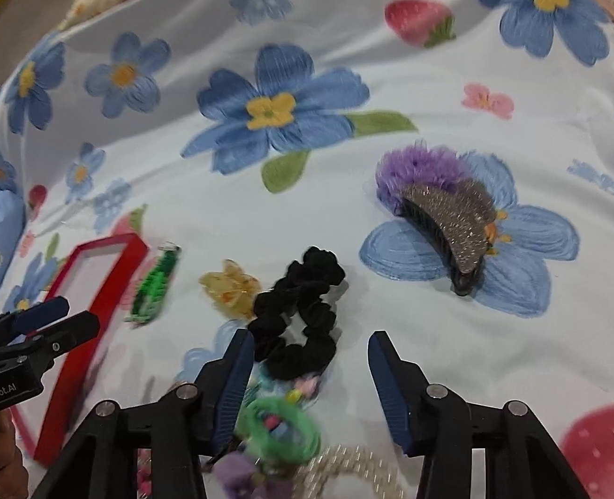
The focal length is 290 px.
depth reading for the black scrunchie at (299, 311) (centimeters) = 17.5
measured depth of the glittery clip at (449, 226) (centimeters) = 17.2
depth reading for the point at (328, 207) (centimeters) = 25.4
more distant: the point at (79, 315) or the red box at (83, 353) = red box at (83, 353)
